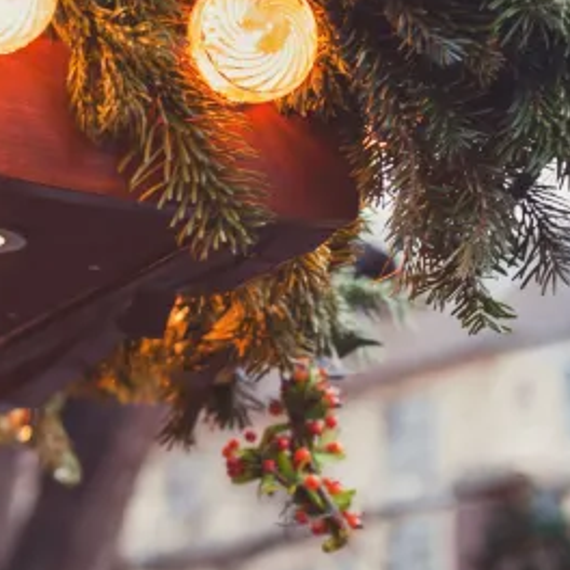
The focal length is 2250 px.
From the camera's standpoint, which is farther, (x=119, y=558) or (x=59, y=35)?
(x=119, y=558)

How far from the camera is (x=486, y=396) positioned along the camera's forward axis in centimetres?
2538

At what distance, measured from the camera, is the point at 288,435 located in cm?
328

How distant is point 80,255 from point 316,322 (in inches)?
22.2

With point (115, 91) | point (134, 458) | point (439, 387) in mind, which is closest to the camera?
point (115, 91)

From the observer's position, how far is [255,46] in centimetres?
247

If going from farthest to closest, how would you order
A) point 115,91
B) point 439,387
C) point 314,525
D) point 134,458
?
point 439,387 > point 134,458 > point 314,525 > point 115,91

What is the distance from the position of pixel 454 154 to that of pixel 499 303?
25cm

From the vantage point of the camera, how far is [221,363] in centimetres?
329

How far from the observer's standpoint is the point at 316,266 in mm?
3015

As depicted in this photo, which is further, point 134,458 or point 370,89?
point 134,458

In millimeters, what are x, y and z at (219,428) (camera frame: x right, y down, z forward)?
(-102, 223, 3499)

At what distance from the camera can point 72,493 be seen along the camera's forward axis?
11.1m

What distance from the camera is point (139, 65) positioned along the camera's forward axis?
2.41 m

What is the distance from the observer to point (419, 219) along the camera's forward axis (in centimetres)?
264

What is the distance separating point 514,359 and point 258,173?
2168 cm

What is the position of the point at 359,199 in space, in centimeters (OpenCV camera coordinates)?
(9, -10, 265)

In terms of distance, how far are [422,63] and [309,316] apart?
1.98 feet

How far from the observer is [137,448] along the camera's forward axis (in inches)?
420

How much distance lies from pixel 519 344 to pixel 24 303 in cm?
2078

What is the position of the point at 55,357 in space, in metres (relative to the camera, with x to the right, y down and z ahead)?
(-0.32, 0.10, 3.13)

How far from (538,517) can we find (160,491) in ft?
50.1
